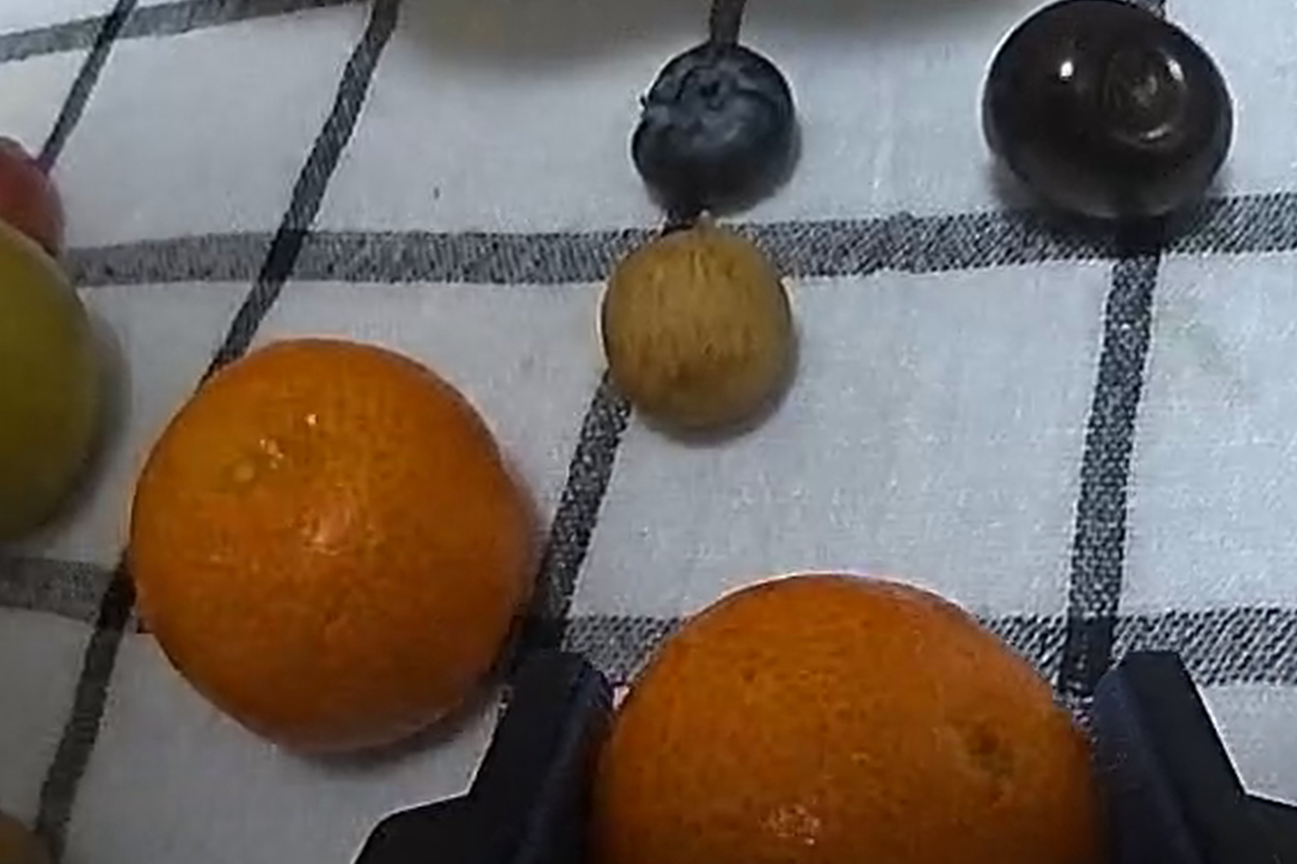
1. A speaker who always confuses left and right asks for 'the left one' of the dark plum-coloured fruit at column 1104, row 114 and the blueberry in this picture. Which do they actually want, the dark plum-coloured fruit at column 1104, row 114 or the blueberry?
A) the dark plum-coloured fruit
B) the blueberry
A) the dark plum-coloured fruit
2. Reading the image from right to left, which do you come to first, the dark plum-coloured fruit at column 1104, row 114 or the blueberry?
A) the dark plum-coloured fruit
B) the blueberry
A) the dark plum-coloured fruit
